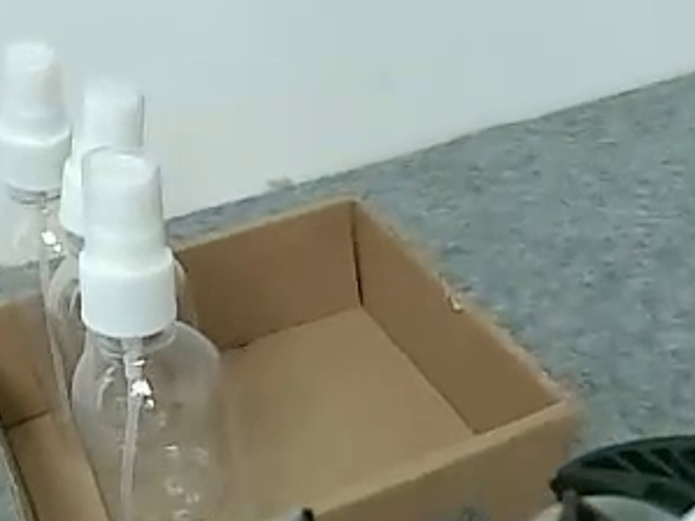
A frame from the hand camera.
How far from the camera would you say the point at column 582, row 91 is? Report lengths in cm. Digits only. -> 61.4
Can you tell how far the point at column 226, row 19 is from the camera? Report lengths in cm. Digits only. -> 50.6
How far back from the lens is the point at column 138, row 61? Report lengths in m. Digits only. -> 0.498
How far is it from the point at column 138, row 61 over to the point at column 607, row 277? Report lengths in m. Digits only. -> 0.235
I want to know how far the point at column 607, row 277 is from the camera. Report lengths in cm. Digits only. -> 46.0
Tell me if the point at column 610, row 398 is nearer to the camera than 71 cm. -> Yes.
